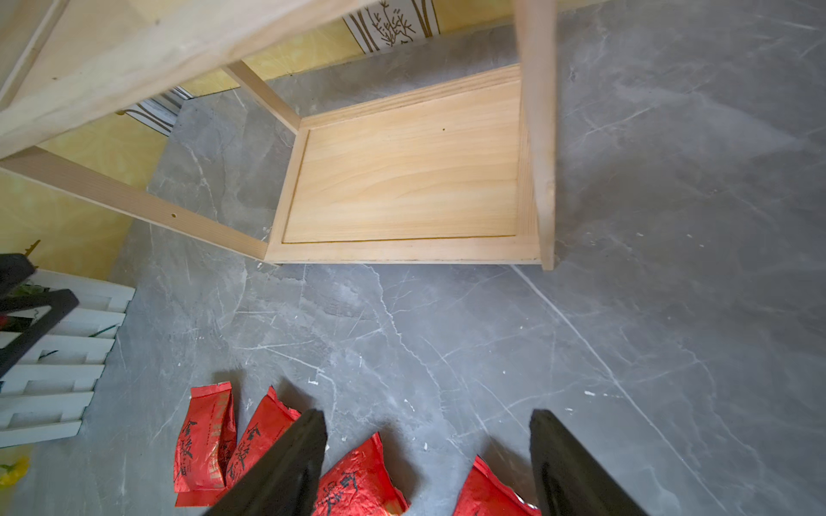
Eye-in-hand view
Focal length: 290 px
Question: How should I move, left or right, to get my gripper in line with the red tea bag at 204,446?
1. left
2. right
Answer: 1. left

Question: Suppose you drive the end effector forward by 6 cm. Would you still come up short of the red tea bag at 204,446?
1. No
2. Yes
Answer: 2. Yes

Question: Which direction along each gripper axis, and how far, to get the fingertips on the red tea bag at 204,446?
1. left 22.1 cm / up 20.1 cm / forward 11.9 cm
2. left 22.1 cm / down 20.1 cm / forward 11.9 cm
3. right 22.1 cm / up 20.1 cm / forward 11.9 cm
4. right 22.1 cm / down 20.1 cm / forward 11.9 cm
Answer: 2. left 22.1 cm / down 20.1 cm / forward 11.9 cm

